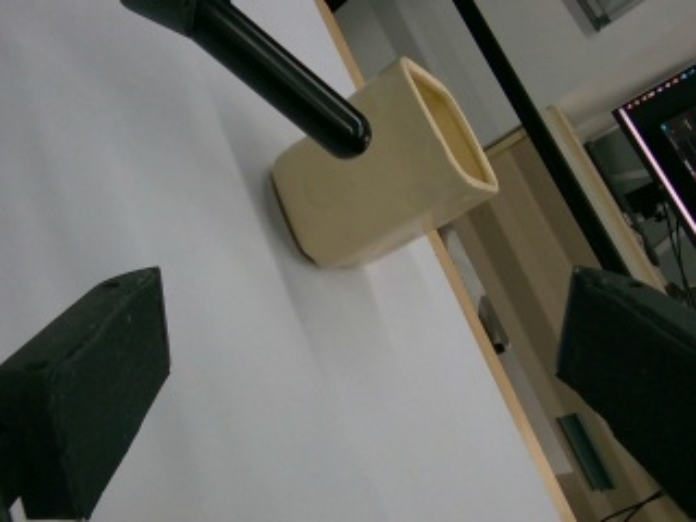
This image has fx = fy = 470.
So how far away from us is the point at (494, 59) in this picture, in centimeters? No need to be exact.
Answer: 118cm
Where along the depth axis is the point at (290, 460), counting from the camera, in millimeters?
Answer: 213mm
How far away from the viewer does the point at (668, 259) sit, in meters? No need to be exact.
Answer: 1.85m
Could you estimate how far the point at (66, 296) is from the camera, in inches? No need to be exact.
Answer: 6in
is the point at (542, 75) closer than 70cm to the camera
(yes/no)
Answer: No
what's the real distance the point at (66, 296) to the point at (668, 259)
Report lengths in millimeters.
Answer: 2134mm
